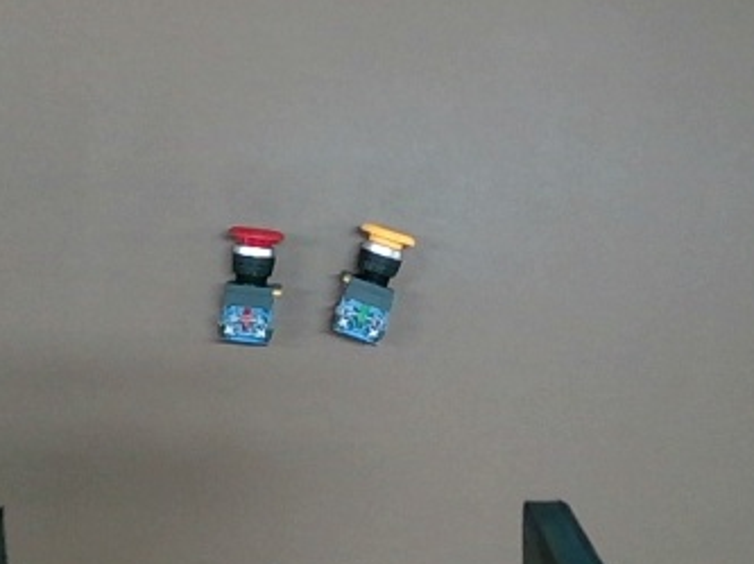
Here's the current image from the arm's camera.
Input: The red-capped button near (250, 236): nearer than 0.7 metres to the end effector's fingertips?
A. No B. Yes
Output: B
